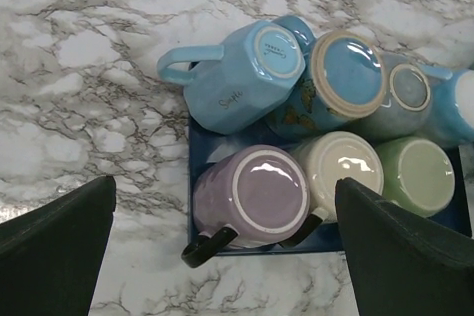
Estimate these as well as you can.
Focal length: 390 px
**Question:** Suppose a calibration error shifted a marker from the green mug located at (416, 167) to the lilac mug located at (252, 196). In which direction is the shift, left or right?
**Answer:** Left

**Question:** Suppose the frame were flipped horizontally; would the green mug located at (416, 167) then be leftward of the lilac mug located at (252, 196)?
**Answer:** Yes

